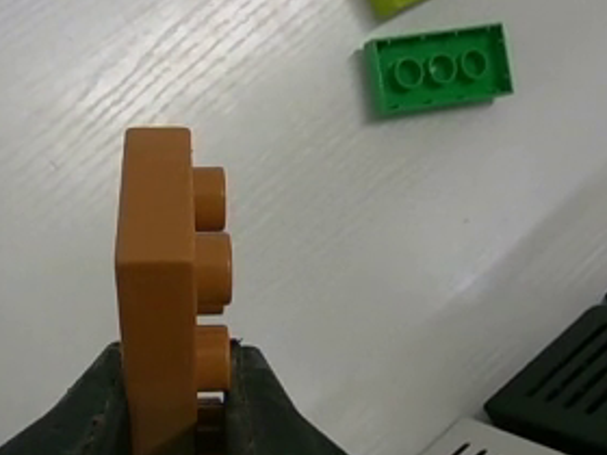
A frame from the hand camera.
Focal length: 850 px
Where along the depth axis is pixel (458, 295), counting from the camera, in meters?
I'd say 0.386 meters.
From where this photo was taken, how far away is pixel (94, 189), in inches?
13.0 inches.
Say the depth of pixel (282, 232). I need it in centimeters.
That's 35.7 centimeters.
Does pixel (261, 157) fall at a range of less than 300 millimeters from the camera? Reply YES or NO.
NO
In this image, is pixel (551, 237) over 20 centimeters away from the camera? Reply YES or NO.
YES
